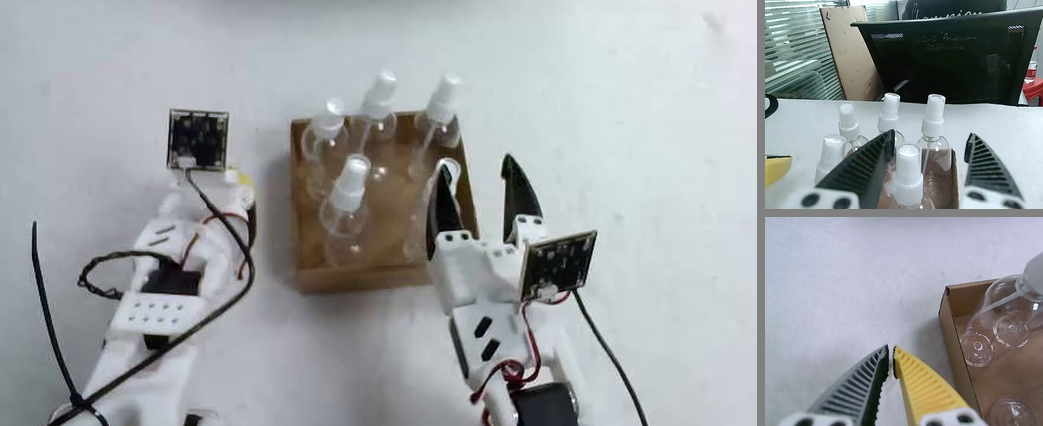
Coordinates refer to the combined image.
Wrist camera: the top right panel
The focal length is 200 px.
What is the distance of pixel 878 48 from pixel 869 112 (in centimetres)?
21.3

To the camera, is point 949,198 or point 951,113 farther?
point 951,113

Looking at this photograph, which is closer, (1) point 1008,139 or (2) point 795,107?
(1) point 1008,139

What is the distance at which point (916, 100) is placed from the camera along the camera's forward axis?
712mm

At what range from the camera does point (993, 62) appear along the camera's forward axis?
0.534m

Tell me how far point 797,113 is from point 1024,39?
0.623 meters

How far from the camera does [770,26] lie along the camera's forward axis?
0.865m

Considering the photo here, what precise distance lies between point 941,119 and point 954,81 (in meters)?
0.423

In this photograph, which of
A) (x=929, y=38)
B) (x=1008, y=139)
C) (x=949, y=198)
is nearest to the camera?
(x=949, y=198)

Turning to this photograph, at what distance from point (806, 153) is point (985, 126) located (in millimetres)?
383

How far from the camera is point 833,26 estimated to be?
1.052m

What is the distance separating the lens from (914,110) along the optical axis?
0.533 m

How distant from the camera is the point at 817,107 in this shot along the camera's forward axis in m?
0.581

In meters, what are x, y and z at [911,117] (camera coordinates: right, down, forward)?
(0.009, 0.033, 0.502)

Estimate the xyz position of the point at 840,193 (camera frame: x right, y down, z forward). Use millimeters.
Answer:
(-26, 34, 76)

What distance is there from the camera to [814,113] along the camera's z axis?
55.4 centimetres

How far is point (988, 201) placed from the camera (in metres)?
0.072

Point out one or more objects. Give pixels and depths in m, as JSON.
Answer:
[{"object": "chair", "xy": [951, 57], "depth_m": 0.554}]
